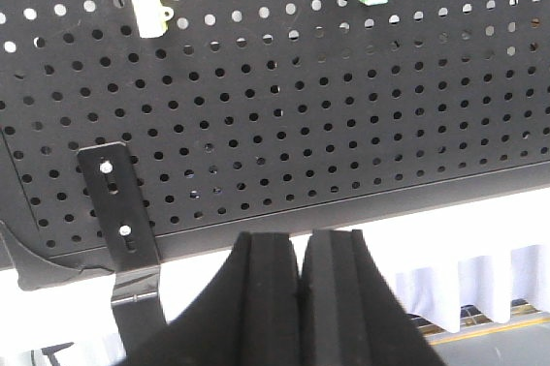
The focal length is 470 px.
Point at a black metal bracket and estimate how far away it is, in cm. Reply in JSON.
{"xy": [107, 167], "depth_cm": 29.3}
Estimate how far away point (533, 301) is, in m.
1.33
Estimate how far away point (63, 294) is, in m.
0.31
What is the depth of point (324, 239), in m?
0.10
